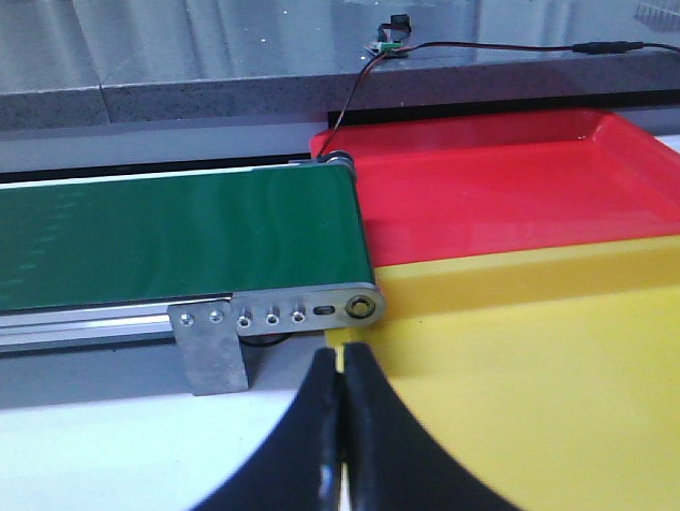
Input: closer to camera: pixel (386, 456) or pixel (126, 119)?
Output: Pixel (386, 456).
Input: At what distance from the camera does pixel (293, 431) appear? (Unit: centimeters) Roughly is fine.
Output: Approx. 8cm.
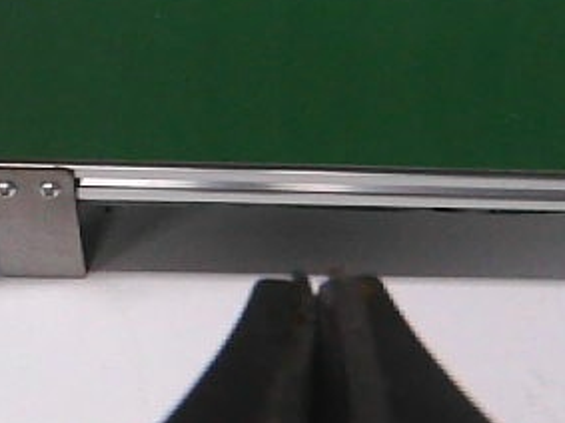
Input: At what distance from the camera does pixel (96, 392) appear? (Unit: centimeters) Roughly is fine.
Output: Approx. 38cm.
